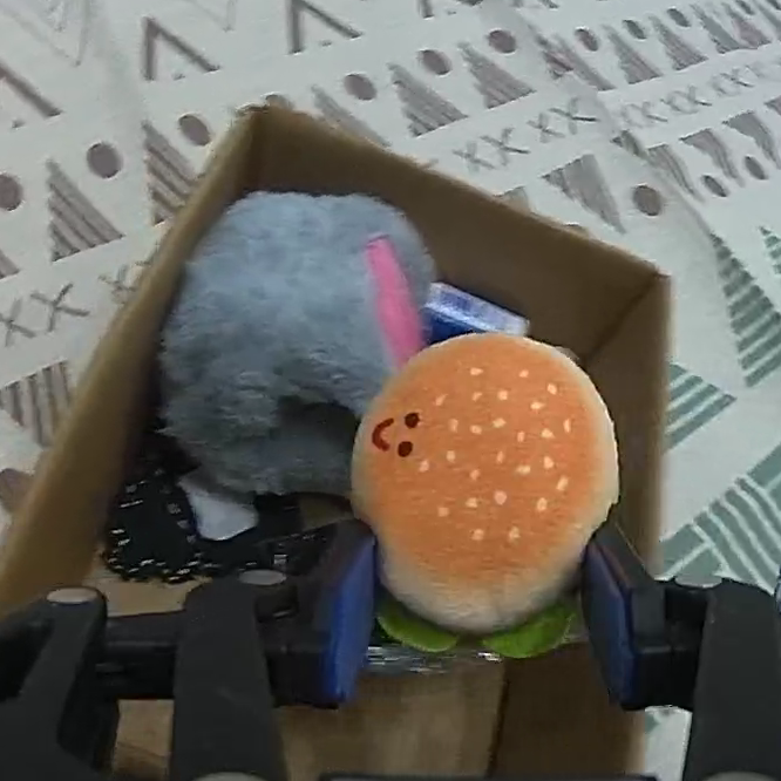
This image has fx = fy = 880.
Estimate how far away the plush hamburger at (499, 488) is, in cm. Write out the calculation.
Actual size: about 4.1 cm
Endpoints: (366, 415), (589, 538)
Size in the image = sqrt((589 - 366)^2 + (538 - 415)^2) = 255 px
Depth = focal length * actual size / size in the image = 880 * 4.1 / 255 = 14.1 cm
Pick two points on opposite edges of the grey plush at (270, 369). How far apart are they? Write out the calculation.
Actual size: about 9.0 cm
Endpoints: (223, 488), (340, 197)
Size in the image = sqrt((340 - 223)^2 + (488 - 197)^2) = 314 px
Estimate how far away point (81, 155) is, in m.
0.331
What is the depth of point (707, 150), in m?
0.500
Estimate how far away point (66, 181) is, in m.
0.323
